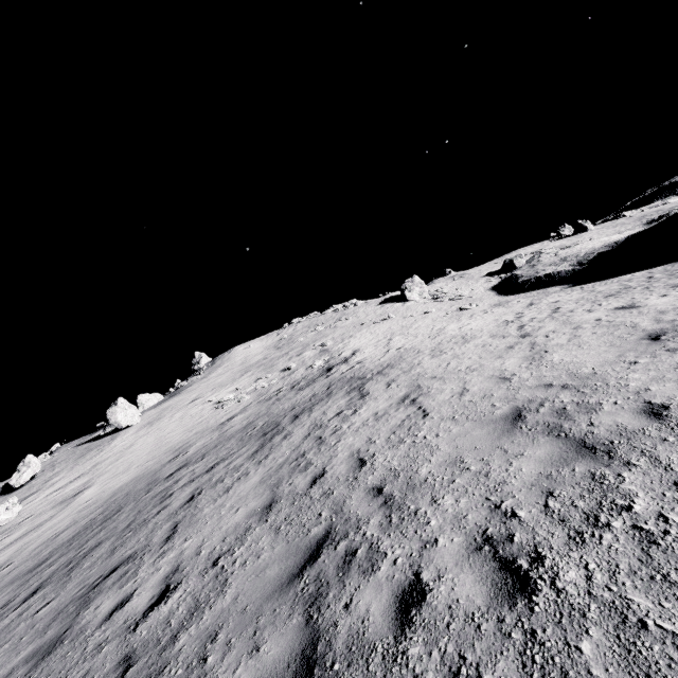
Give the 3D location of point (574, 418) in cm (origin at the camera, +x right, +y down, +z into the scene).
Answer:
(366, 124, 526)

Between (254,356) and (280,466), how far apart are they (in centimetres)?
3681

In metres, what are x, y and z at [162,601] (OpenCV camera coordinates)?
(-2.93, 4.36, 5.64)

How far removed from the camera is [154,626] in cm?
511

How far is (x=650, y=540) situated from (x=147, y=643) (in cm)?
626

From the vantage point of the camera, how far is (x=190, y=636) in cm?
450

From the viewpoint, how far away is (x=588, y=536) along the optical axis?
3.19m

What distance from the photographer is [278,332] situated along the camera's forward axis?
5559cm

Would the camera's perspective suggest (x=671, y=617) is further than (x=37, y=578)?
No

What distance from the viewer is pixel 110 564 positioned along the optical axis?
8016 millimetres

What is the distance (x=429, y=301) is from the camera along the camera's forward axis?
40.0m

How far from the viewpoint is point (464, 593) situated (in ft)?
10.4

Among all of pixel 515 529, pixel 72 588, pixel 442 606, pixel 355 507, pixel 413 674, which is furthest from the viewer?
pixel 72 588

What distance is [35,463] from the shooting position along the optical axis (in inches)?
912

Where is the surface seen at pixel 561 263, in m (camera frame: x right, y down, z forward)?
(20.54, -6.98, 31.22)

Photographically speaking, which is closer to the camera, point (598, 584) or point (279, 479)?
point (598, 584)

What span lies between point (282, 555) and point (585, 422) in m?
5.03

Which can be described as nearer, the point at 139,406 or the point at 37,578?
the point at 37,578

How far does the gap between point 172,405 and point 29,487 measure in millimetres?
10580

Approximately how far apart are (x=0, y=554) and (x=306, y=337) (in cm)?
3209

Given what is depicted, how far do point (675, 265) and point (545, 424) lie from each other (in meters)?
24.4

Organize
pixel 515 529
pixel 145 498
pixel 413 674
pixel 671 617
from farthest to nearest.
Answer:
pixel 145 498 → pixel 515 529 → pixel 413 674 → pixel 671 617

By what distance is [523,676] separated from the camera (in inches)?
93.4
